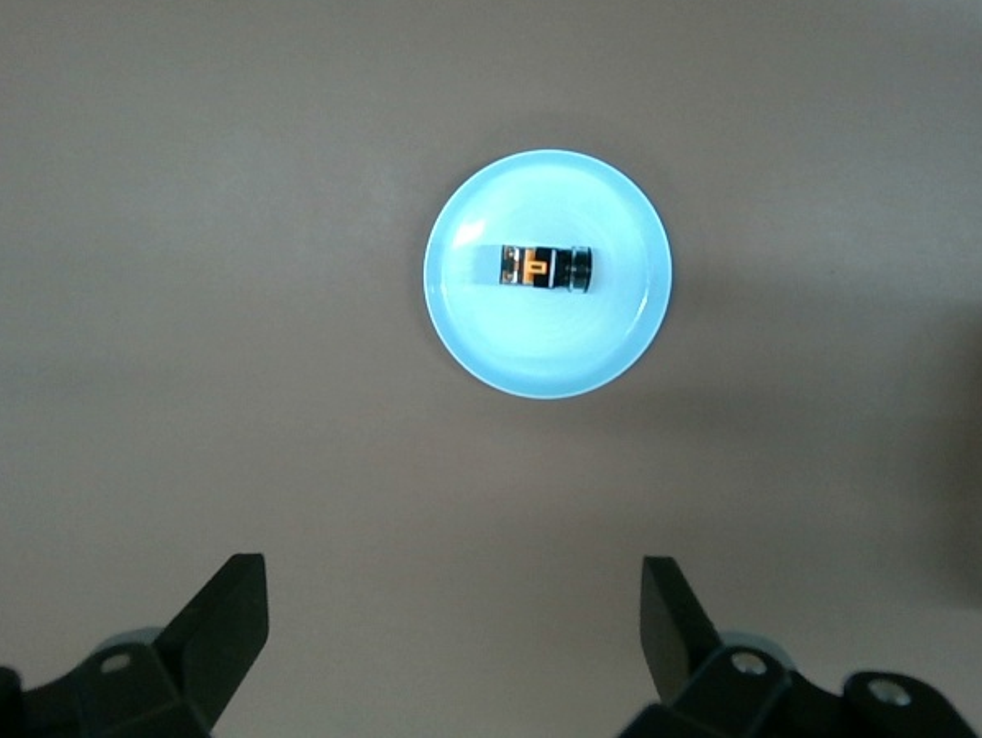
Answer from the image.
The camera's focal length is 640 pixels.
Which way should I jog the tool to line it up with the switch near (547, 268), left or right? Right.
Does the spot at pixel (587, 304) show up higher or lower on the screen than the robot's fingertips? Higher.
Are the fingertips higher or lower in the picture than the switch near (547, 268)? Lower.
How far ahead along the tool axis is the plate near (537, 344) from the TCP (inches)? Approx. 13.4 inches.
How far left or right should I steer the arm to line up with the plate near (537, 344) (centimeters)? Right: 4.3 centimeters.
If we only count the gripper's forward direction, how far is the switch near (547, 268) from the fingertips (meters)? Approx. 0.304 meters.
